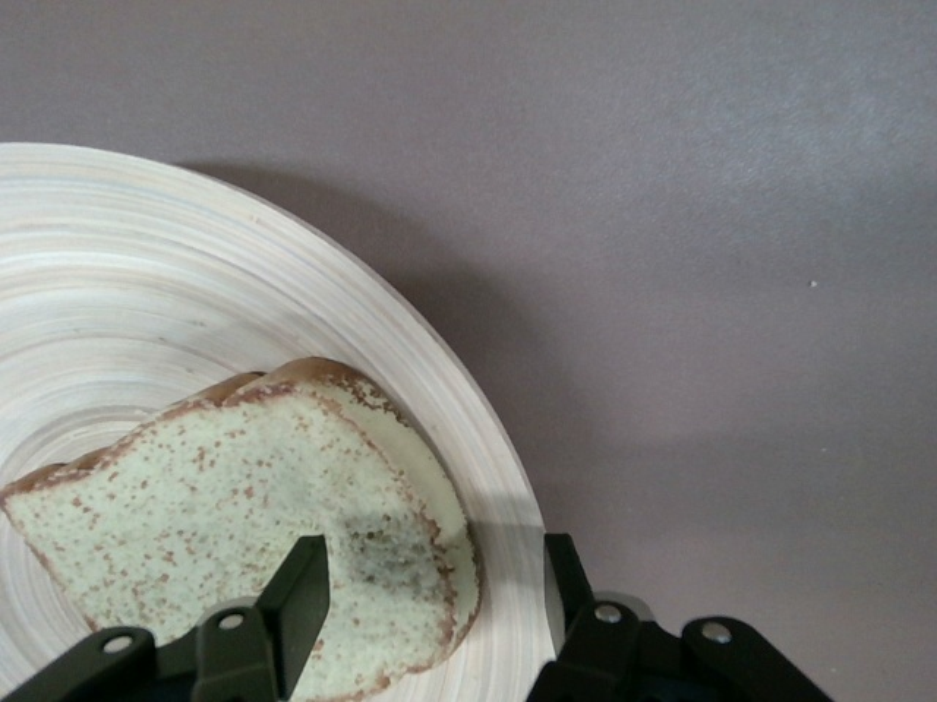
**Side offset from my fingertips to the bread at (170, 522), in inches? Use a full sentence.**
With respect to the gripper tips, the lateral displacement of the bread at (170, 522) is 3.1 in to the left.

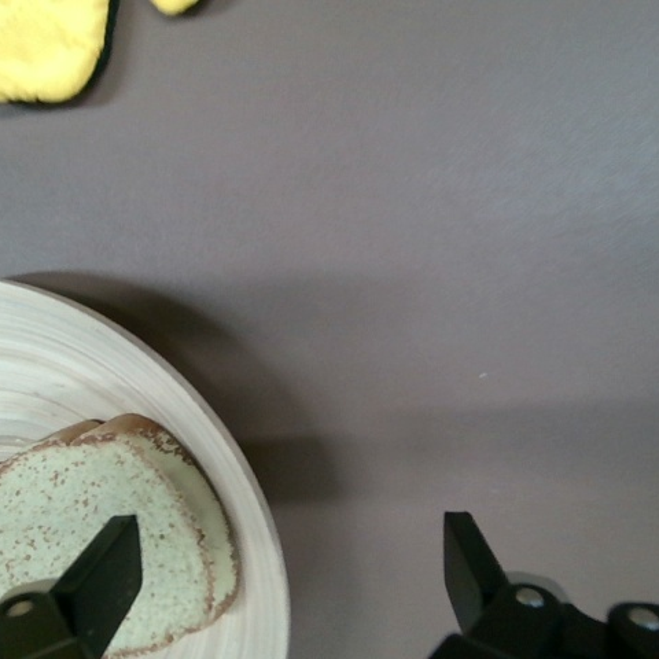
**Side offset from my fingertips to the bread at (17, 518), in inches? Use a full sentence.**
With respect to the gripper tips, the lateral displacement of the bread at (17, 518) is 5.1 in to the left.

